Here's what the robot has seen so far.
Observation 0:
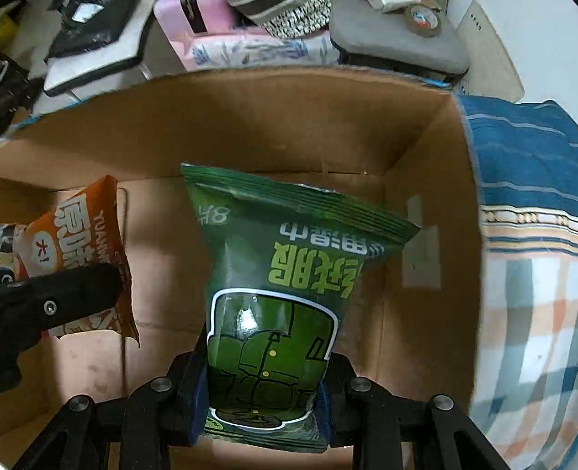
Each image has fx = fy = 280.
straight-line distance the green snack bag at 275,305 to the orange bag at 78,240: 0.080 m
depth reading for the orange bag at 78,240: 0.088 m
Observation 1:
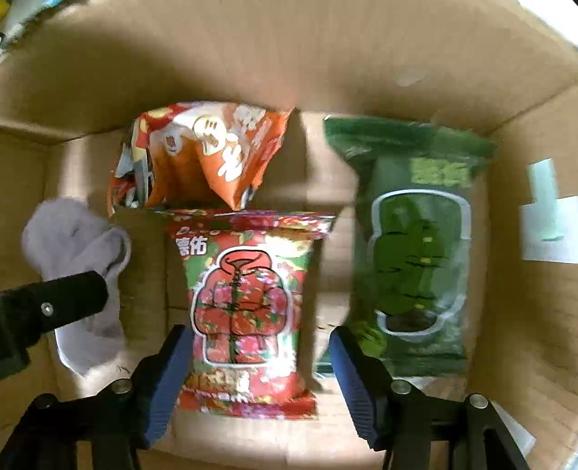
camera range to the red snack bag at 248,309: 0.129 m
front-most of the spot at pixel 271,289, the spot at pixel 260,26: The spot at pixel 260,26
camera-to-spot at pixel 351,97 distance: 0.119 m
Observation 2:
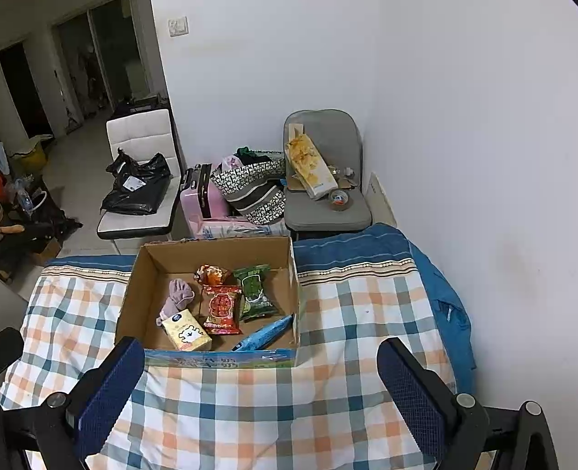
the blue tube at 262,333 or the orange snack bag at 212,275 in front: The blue tube
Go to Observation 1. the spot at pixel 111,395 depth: 0.060 m
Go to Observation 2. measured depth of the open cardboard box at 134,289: 0.509 m
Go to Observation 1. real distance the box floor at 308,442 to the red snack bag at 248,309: 0.099 m
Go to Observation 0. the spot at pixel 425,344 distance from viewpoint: 0.113 m
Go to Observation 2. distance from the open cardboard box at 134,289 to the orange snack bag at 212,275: 0.171 m
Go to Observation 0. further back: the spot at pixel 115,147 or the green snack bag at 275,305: The spot at pixel 115,147
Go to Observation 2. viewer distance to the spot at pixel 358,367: 0.496 m
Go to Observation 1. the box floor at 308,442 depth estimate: 0.142 m
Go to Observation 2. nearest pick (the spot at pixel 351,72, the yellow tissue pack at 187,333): The yellow tissue pack at 187,333
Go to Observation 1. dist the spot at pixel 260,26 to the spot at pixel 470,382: 0.214 m
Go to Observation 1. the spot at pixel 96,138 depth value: 0.143 m
